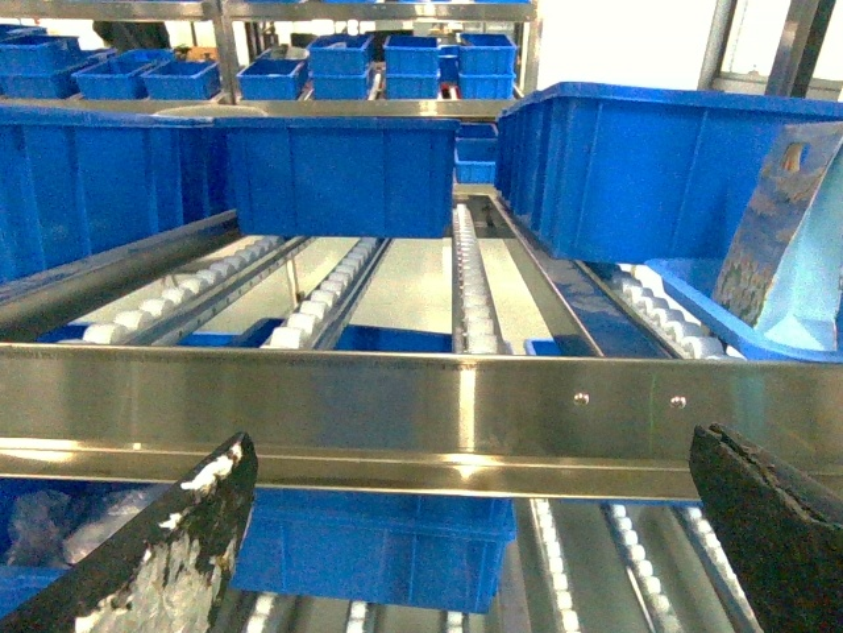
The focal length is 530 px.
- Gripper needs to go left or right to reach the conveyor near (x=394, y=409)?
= left
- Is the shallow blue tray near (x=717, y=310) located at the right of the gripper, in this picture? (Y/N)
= Y
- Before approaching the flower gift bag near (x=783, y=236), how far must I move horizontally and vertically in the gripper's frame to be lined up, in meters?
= 0.231 to the right; 0.060 down
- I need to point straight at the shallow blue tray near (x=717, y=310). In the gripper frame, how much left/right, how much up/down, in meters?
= 0.198 to the right; 0.114 down
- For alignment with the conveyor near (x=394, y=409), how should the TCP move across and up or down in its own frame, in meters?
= 0.033 to the left; 0.137 down
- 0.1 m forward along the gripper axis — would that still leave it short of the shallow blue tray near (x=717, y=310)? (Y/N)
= Y
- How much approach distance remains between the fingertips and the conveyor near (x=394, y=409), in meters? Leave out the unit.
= 0.179
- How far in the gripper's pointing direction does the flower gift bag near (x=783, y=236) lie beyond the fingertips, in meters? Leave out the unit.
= 0.267
